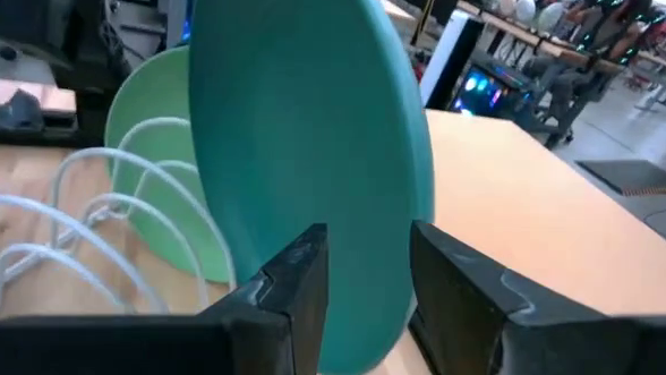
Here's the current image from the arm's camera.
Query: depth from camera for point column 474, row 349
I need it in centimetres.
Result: About 7.0 centimetres from the camera.
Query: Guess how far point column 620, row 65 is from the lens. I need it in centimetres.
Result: Around 292.6 centimetres.
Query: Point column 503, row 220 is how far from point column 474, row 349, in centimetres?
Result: Roughly 74.1 centimetres.
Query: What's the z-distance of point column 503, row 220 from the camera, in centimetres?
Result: It's roughly 73.9 centimetres from the lens.
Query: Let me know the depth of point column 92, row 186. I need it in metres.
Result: It's roughly 0.486 metres from the lens.
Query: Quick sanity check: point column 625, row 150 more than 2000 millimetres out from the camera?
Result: yes
